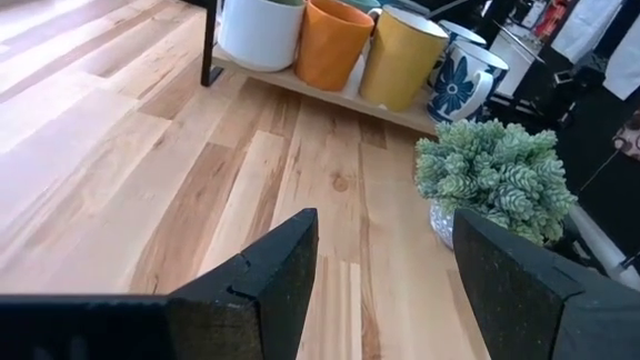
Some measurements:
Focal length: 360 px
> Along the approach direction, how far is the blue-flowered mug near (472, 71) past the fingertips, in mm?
385
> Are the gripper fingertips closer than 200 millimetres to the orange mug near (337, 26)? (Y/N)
N.
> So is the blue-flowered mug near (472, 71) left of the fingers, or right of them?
right
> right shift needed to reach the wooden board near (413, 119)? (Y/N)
Y.
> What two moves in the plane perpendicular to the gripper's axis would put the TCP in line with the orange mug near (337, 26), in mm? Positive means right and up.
-36, 63
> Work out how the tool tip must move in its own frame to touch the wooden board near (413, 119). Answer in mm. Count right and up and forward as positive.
69, -62, 411
